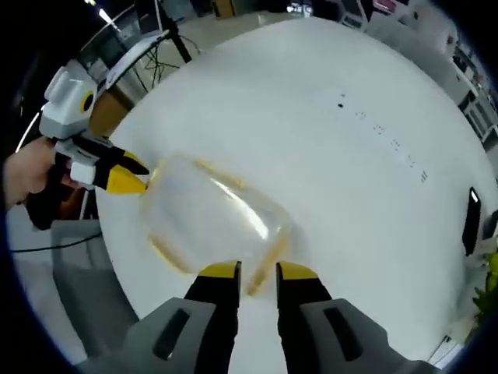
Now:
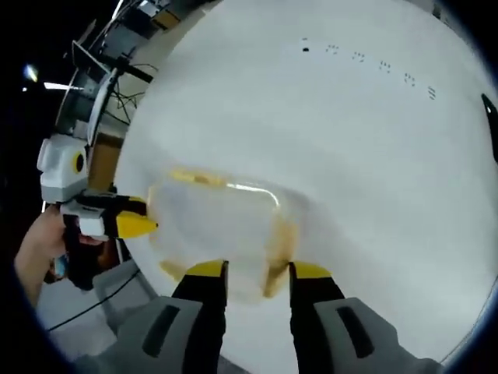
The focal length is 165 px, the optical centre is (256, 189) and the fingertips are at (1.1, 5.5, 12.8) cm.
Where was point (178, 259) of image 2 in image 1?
[165, 236]
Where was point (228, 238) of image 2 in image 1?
[221, 234]
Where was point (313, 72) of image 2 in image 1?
[337, 126]
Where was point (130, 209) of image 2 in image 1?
[125, 165]
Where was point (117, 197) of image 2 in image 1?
[112, 148]
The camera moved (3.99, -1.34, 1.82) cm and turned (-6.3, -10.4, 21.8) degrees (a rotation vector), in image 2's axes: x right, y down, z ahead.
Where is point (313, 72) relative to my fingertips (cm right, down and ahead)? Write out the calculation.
Same point in image 1: (337, 126)
Lens distortion: too large to triangulate
Estimated depth ≈ 17.5 cm
Right of the camera ≈ 7.8 cm
Down from the camera ≈ -16.2 cm
From the fingertips = (right, down, depth) − fingertips = (7.8, -16.2, 17.5) − (1.1, 5.5, 12.8) = (6.7, -21.7, 4.7) cm
Between the fingers? no
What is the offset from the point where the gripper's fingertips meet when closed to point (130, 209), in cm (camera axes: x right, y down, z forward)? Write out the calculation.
Same point in image 1: (125, 165)
Lens distortion: too large to triangulate
Estimated depth ≈ 18.1 cm
Right of the camera ≈ -17.6 cm
Down from the camera ≈ 2.7 cm
From the fingertips = (right, down, depth) − fingertips = (-17.6, 2.7, 18.1) − (1.1, 5.5, 12.8) = (-18.7, -2.8, 5.3) cm
Between the fingers? no
